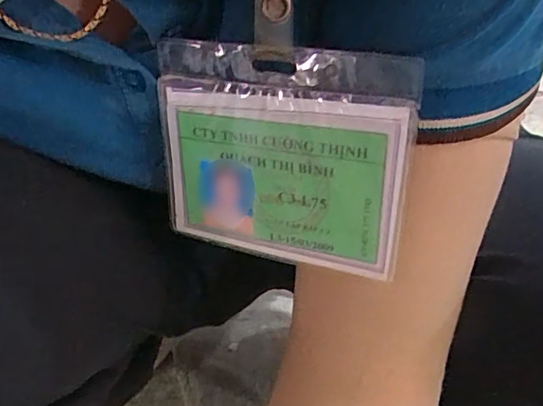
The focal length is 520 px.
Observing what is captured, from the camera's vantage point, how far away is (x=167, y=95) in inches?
8.00

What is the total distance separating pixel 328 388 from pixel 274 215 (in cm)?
7.5

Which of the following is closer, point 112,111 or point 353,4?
point 353,4

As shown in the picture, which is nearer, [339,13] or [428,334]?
[339,13]

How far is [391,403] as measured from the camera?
0.204 metres

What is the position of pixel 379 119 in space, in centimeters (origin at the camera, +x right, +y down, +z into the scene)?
(3.6, -2.8, 17.1)

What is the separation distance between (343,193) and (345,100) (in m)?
0.034

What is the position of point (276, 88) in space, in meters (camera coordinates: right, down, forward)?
(0.002, -0.040, 0.182)

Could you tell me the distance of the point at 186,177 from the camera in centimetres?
21.4

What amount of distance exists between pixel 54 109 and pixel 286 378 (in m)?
0.156

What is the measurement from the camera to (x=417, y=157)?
0.176m

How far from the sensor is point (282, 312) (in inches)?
25.45

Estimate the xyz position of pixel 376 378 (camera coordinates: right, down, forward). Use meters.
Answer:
(0.042, 0.070, 0.207)

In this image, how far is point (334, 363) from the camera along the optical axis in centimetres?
21.4

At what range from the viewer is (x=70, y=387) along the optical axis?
221mm

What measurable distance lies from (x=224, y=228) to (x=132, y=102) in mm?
64

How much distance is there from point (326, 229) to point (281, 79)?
58mm

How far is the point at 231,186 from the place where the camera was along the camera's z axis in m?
0.206

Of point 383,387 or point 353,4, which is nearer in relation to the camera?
point 353,4

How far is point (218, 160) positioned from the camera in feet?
0.669
